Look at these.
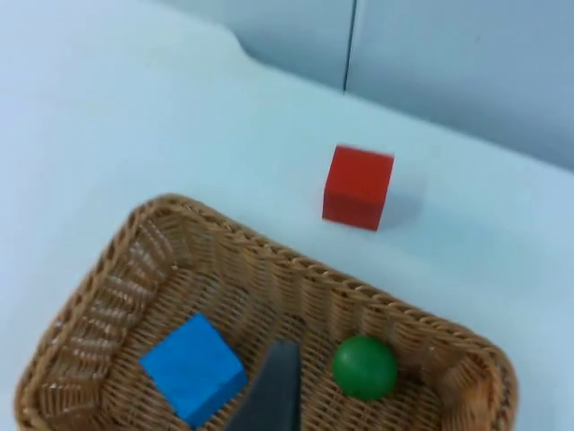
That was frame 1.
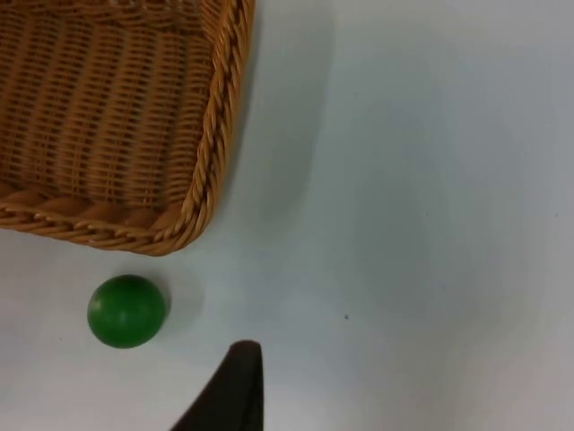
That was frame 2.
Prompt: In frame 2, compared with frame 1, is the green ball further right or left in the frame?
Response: left

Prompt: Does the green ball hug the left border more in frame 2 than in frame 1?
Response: yes

